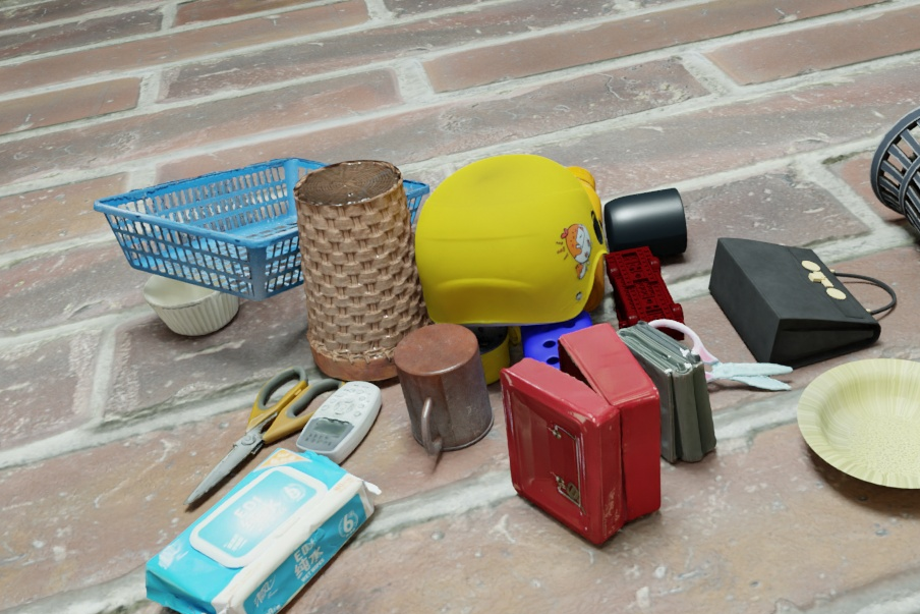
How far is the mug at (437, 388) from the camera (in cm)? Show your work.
Opposite edges: (429, 325), (460, 449)
Physical span ≈ 13.2 cm
Apparent span = √((460 − 429)² + (449 − 325)²) = 128 px
Focal length ≈ 930 px
Depth = focal length × physical span ÷ apparent span = 930 × 13.2 ÷ 128 = 95.9 cm
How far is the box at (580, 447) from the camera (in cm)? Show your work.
Opposite edges: (593, 325), (595, 544)
Physical span ≈ 20.4 cm
Apparent span = √((595 − 593)² + (544 − 325)²) = 219 px
Depth = focal length × physical span ÷ apparent span = 930 × 20.4 ÷ 219 = 86.6 cm
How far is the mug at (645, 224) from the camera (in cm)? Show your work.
Opposite edges: (603, 221), (686, 221)
Physical span ≈ 10.9 cm
Apparent span = 686 − 603 = 83 px
Depth = focal length × physical span ÷ apparent span = 930 × 10.9 ÷ 83 = 122.1 cm
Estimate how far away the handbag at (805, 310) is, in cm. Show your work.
Opposite edges: (722, 238), (832, 356)
Physical span ≈ 18.8 cm
Apparent span = √((832 − 722)² + (356 − 238)²) = 161 px
Depth = focal length × physical span ÷ apparent span = 930 × 18.8 ÷ 161 = 108.6 cm
